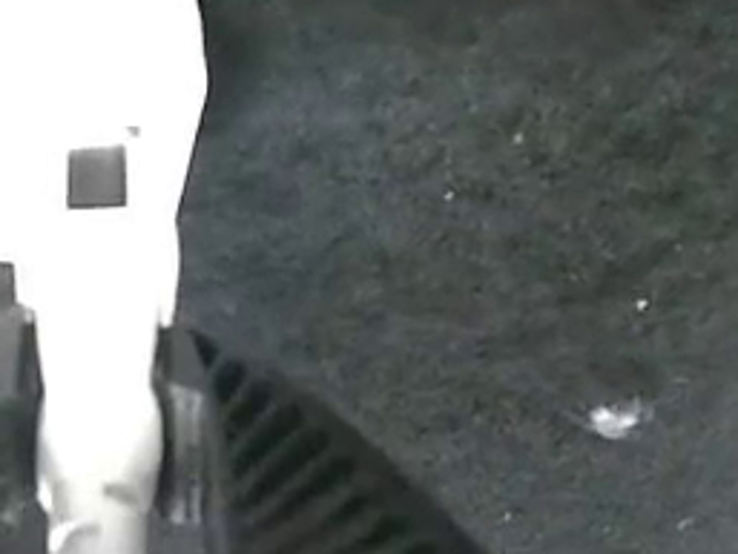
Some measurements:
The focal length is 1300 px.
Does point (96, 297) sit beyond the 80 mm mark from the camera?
Yes.
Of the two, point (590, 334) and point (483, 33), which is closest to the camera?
point (483, 33)
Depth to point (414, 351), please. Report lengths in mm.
186
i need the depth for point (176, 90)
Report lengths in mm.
130
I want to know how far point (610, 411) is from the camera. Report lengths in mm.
202
